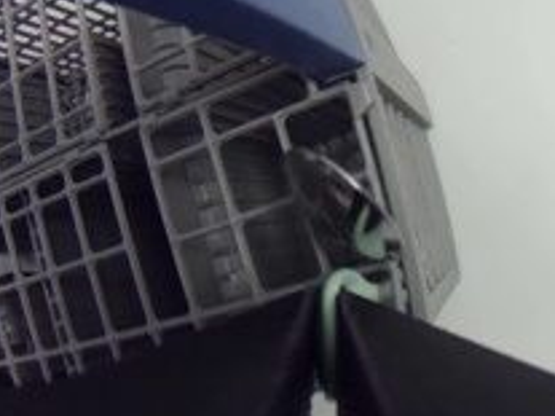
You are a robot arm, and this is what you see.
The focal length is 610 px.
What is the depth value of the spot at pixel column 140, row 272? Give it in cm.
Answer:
14.4cm from the camera.
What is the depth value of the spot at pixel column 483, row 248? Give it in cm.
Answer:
23.3cm from the camera.
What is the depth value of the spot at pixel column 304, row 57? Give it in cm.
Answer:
11.1cm from the camera.
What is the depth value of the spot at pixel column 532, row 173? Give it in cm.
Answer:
22.5cm from the camera.
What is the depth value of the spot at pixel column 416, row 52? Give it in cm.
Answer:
24.2cm from the camera.
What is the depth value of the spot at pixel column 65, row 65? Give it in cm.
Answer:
16.3cm from the camera.
